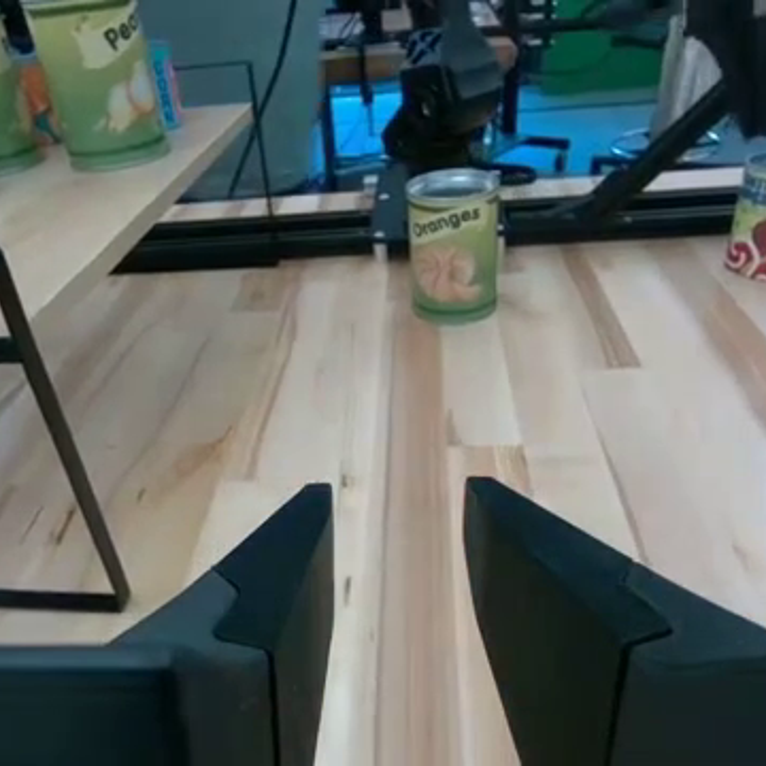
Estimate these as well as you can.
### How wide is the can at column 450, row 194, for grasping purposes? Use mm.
64

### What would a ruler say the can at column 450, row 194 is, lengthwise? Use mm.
112

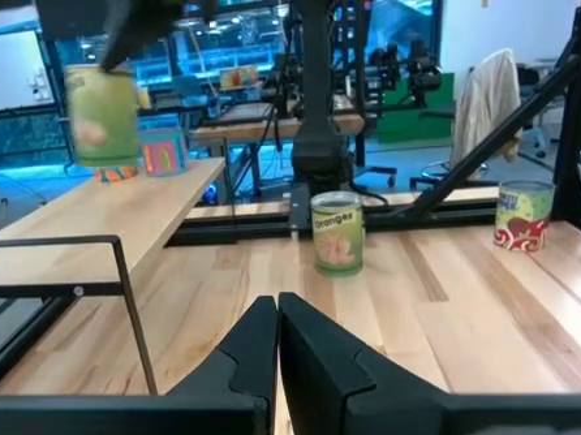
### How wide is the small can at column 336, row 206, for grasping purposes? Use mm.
66

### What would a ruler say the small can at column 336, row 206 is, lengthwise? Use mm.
112

